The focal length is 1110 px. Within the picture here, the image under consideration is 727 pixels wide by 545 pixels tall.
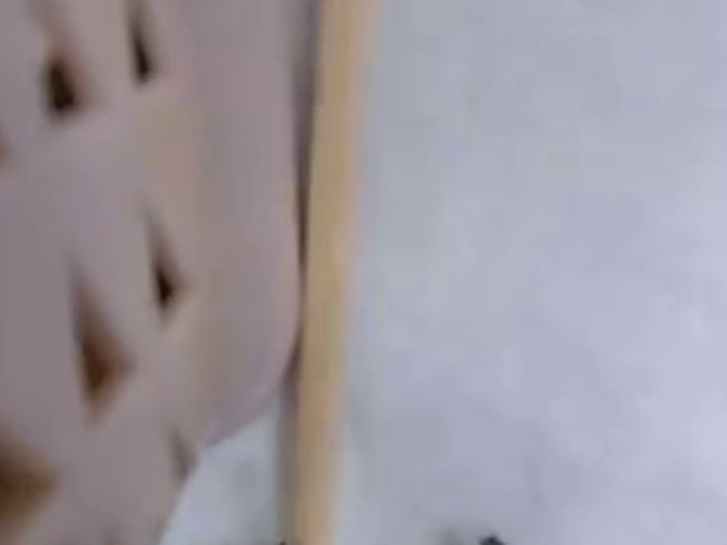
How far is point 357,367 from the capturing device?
0.392 feet

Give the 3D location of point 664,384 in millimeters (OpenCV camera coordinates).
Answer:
(31, 12, 118)

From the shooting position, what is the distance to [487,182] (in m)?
0.113

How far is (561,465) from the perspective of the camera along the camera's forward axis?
12.1cm

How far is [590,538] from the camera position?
123 millimetres

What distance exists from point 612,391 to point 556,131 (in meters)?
0.028

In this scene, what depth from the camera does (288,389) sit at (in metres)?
0.122

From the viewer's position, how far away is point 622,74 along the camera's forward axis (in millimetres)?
109

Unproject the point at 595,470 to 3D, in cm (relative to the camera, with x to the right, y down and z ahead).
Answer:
(2.5, 2.1, 12.1)

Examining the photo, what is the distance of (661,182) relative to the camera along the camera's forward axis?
0.112 meters

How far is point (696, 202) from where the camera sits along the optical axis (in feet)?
0.367

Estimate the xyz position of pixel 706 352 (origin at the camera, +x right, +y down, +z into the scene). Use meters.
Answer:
(0.035, 0.008, 0.116)

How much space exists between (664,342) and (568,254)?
0.046 ft

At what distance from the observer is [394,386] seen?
120mm
